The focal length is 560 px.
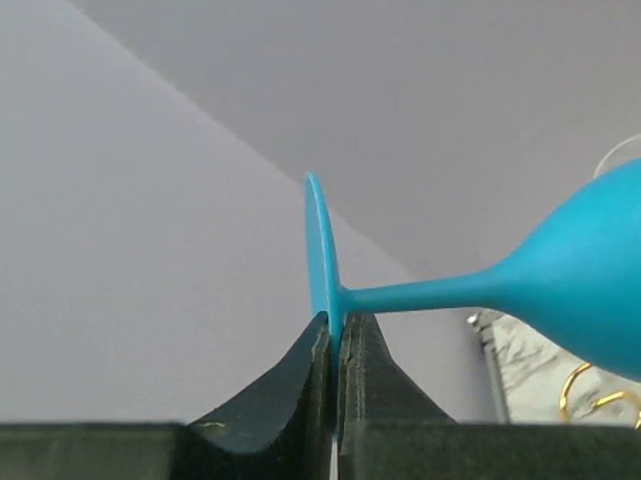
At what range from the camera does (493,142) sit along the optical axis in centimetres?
69.1

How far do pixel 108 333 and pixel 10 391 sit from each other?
0.081 metres

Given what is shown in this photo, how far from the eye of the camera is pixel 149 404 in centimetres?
41.9

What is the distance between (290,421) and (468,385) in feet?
2.558

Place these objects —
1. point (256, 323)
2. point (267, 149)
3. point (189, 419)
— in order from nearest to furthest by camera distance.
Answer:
point (189, 419)
point (256, 323)
point (267, 149)

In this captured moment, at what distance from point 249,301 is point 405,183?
0.293 meters

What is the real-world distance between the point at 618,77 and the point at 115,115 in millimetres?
549

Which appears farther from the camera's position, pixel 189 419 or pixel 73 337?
pixel 189 419

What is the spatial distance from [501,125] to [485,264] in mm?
247

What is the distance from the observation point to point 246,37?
61.2cm

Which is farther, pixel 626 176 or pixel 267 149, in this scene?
pixel 267 149

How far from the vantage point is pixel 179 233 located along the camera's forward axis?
21.11 inches

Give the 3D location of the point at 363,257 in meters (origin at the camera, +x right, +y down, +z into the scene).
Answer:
(0.059, 0.025, 0.767)

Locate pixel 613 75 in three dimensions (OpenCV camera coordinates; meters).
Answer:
(0.338, -0.190, 0.619)

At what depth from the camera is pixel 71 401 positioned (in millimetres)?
380

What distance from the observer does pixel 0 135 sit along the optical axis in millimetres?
451

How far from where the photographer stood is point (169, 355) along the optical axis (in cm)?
45.4

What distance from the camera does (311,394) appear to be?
0.304 ft

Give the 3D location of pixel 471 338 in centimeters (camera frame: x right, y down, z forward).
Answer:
(24.7, 16.2, 89.3)

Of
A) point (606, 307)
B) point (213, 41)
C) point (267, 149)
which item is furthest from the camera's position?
point (267, 149)

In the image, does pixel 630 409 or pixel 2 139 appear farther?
pixel 630 409

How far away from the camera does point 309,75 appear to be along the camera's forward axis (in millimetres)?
641

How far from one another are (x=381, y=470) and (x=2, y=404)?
1.260 ft
